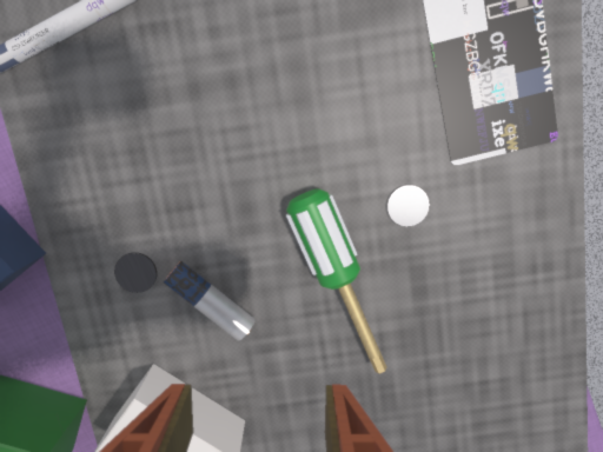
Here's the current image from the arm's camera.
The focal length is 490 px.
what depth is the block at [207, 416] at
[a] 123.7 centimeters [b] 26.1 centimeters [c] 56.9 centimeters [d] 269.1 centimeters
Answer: [b] 26.1 centimeters
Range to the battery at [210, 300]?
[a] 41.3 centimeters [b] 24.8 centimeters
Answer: [b] 24.8 centimeters
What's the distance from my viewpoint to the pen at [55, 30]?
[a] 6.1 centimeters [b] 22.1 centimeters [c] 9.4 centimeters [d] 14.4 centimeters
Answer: [b] 22.1 centimeters
